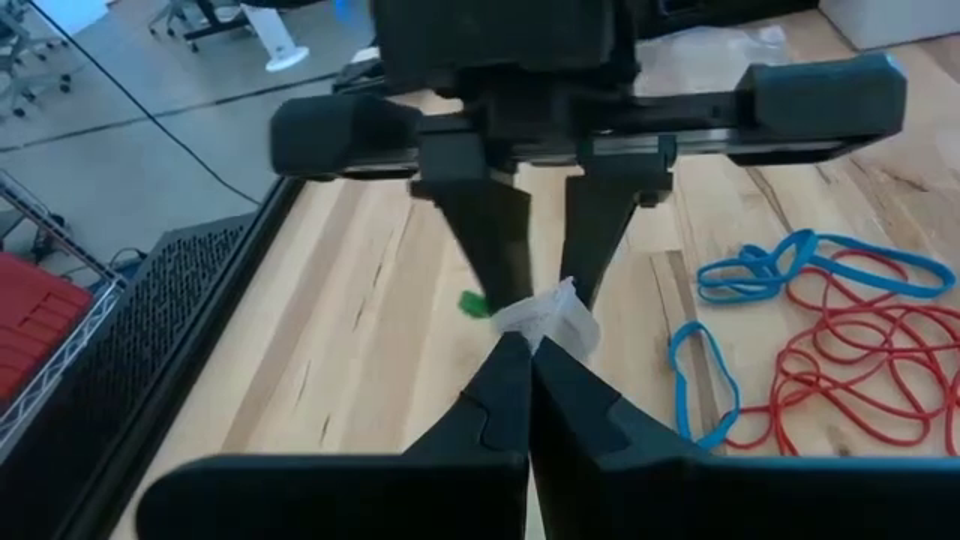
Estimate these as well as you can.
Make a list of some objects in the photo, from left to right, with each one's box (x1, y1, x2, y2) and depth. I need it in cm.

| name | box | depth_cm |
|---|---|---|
| red toolbox | [0, 252, 92, 412] | 100.9 |
| blue strap | [698, 230, 957, 304] | 29.9 |
| red string | [724, 249, 960, 456] | 25.3 |

